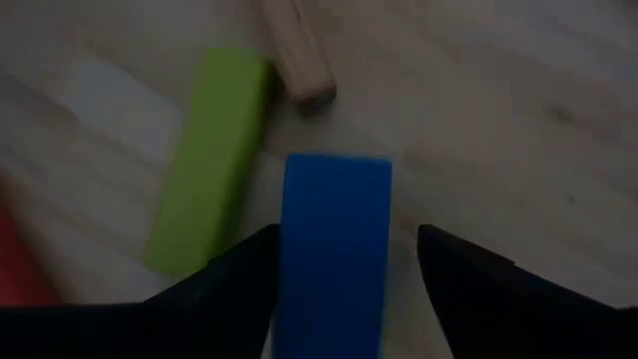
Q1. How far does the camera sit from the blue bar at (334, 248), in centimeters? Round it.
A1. 8cm.

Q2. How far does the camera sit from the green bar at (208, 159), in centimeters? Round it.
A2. 10cm.

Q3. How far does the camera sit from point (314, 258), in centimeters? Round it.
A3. 8cm.

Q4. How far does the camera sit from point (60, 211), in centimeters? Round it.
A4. 11cm.

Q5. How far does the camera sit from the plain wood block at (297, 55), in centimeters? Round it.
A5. 10cm.

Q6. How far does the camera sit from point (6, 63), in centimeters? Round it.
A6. 12cm.

